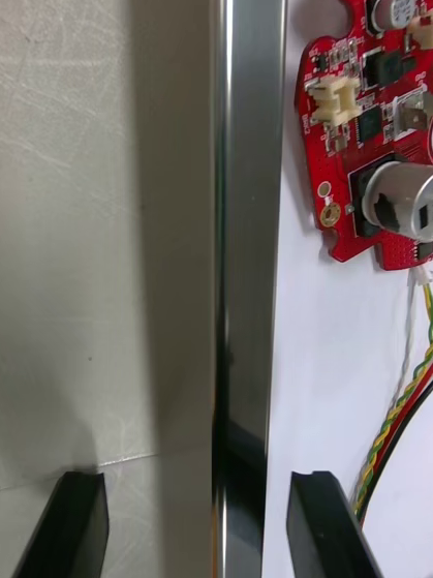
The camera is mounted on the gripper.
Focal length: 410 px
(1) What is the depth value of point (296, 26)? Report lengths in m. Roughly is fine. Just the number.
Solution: 0.09
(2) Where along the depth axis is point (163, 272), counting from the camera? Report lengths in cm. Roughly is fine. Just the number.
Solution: 10
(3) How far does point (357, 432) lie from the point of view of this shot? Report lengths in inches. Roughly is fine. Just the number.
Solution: 6
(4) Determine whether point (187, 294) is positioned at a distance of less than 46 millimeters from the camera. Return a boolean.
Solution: false
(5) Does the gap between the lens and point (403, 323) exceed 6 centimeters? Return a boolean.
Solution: true
